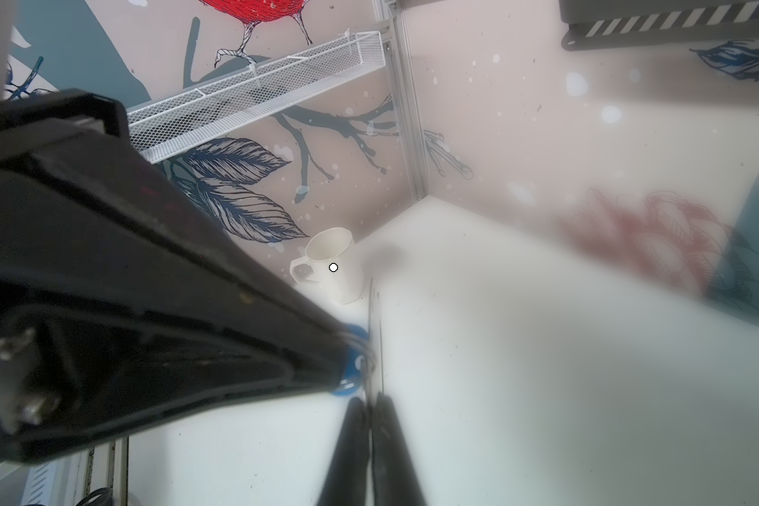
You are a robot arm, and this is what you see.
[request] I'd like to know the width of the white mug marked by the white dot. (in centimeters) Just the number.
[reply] 11.6
